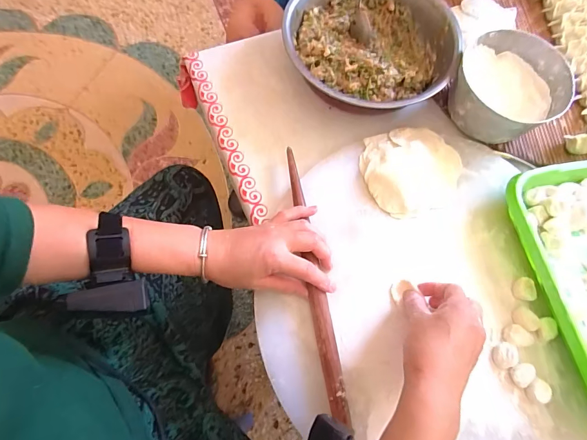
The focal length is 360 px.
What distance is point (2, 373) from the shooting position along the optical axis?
0.874 ft

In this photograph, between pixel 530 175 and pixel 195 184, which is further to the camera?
pixel 195 184

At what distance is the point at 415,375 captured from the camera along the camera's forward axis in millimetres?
305

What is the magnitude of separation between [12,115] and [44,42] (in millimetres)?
312

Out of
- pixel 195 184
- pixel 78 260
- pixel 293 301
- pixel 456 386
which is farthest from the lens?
pixel 195 184

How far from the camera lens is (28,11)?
4.308ft

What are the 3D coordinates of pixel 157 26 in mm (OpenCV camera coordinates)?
(-520, -736, 1373)

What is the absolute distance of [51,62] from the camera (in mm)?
1253

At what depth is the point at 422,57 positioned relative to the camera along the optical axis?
558 mm

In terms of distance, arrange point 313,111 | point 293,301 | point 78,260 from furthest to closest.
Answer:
point 313,111
point 293,301
point 78,260

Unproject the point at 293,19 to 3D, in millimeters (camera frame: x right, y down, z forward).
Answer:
(0, -284, 511)

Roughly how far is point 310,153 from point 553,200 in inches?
12.26

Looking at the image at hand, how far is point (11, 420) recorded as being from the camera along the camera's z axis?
0.242 meters

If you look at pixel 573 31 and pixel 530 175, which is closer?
pixel 530 175

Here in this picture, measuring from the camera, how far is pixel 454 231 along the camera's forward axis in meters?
0.461

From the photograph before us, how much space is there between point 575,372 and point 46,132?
141.0cm

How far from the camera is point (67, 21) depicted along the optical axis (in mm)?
1324

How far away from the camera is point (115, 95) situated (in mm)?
1220

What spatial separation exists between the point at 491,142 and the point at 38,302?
24.48 inches

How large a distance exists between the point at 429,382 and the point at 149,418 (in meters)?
0.318

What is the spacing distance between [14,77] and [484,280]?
1523mm

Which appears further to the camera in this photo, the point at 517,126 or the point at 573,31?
the point at 573,31

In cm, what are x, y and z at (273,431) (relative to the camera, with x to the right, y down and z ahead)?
(-5.2, 54.1, 92.3)
